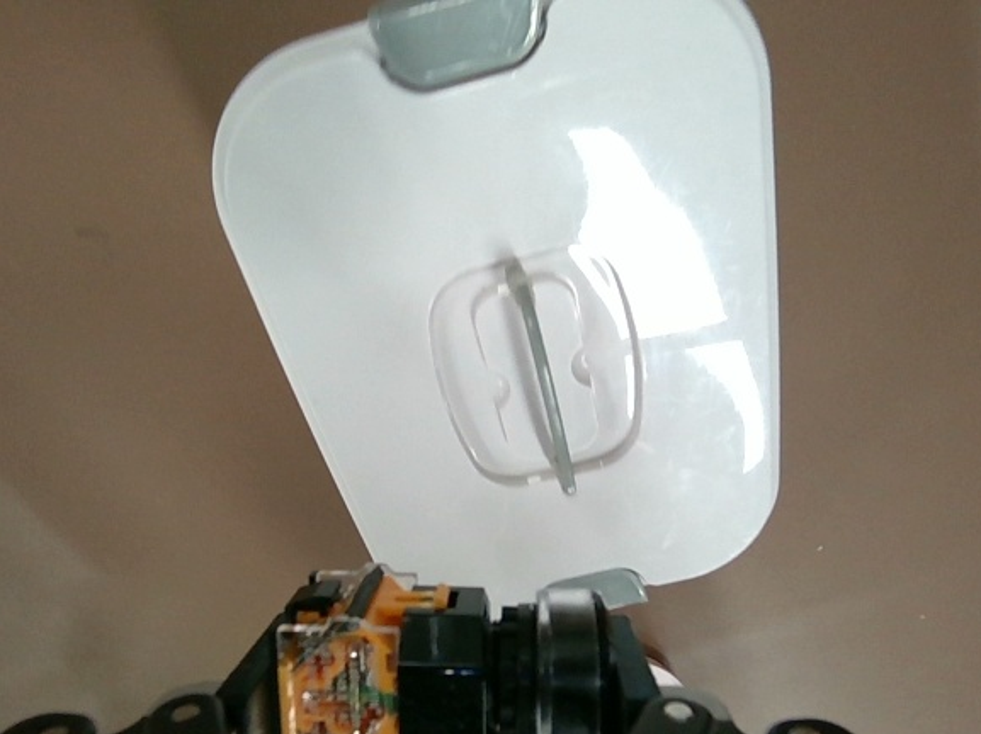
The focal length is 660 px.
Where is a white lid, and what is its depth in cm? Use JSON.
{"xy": [599, 170], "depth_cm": 27.5}
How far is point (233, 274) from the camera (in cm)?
44.3
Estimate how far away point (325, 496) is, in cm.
53.7
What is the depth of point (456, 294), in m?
0.30
